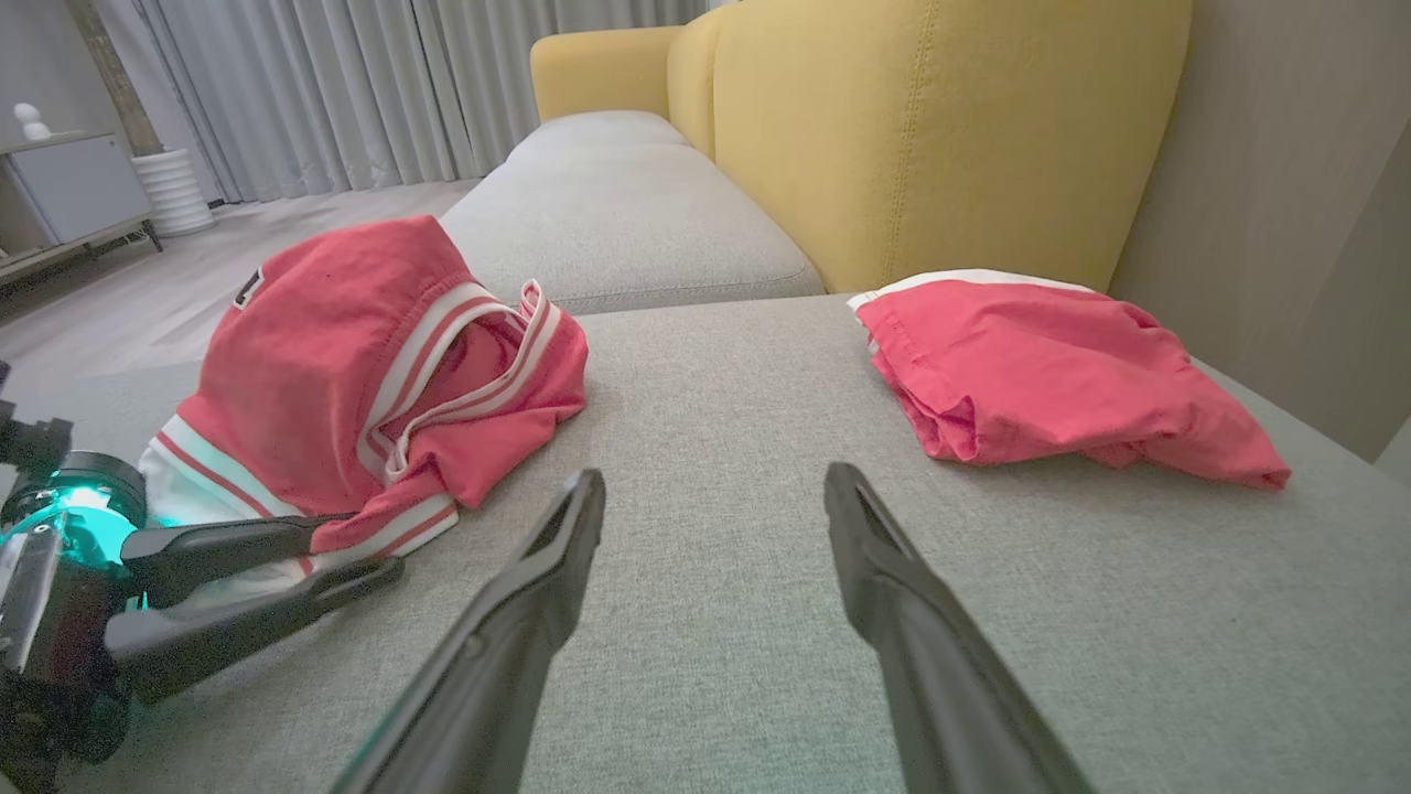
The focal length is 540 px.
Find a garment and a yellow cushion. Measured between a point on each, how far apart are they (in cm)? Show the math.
Garment: pixel (384, 389), depth ≈ 21.5 cm
Yellow cushion: pixel (692, 97), depth ≈ 163.8 cm
Gap across the image ≈ 102.8 cm
Depth gap = 163.8 − 21.5 = 142.3 cm
Straight-line distance = √(gap across the image² + depth gap²) = √(102.8² + 142.3²) = 175.5 cm
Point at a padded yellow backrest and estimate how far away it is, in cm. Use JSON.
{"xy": [938, 125], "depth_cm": 50.6}
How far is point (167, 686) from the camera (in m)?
0.15
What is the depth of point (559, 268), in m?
0.62
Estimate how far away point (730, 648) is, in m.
0.19
